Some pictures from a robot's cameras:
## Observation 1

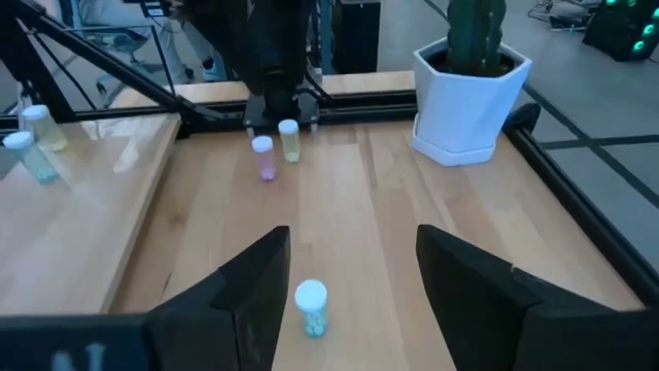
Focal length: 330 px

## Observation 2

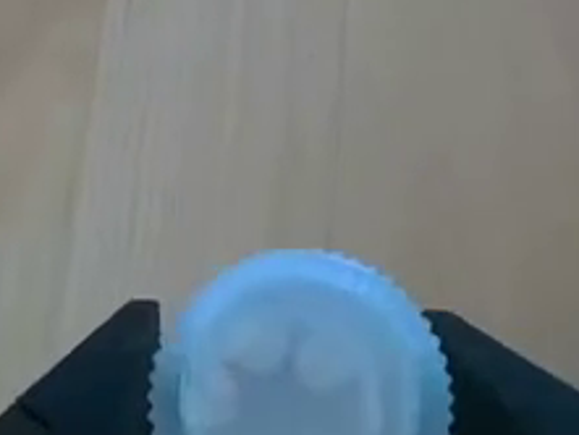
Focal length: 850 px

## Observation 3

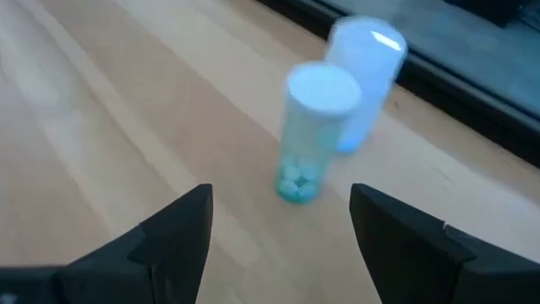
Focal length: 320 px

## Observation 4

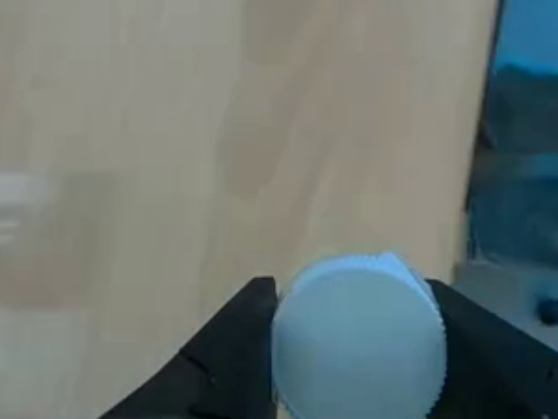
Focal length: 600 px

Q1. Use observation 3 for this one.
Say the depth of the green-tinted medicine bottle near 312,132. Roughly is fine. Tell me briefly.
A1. It's about 114mm away.

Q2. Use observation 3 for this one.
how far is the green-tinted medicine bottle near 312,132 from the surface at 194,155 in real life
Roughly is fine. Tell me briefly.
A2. Just about 73mm.

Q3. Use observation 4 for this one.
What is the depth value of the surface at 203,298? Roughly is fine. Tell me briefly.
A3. Roughly 219mm.

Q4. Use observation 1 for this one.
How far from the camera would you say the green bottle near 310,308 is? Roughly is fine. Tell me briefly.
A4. It's roughly 272mm from the lens.

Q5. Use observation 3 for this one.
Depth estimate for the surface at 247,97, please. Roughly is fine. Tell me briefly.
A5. Its depth is about 194mm.

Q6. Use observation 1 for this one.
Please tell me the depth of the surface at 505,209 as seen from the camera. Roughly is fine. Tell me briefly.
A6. 424mm.

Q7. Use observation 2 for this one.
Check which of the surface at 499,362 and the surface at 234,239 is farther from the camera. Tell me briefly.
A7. The surface at 234,239.

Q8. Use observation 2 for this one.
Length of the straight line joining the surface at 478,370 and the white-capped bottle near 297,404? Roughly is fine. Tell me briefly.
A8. It comes to 19mm.

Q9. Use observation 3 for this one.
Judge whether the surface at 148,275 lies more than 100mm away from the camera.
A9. Nope.

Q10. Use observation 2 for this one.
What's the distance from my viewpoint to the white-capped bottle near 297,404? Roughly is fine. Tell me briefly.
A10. About 91mm.

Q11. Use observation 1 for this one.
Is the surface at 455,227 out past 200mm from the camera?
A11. Yep.

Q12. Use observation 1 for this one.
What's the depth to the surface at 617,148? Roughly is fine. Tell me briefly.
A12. About 1915mm from the camera.

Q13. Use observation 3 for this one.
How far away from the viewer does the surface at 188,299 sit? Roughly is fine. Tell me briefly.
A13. Its depth is about 77mm.

